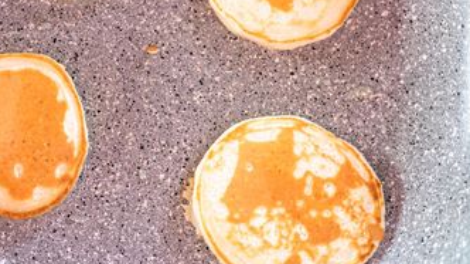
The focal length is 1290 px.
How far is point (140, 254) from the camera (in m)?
0.496
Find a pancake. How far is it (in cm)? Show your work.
Position in the image: (288, 205)
Endpoints: (197, 168), (378, 243)
Span in pixels = √((378 - 197)² + (243 - 168)²) = 196 px
Real span ≈ 7.5 cm
Depth = focal length · real span / span in pixels = 1290 · 7.5 / 196 = 49.4 cm
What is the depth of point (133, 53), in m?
0.495
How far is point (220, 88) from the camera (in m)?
0.497
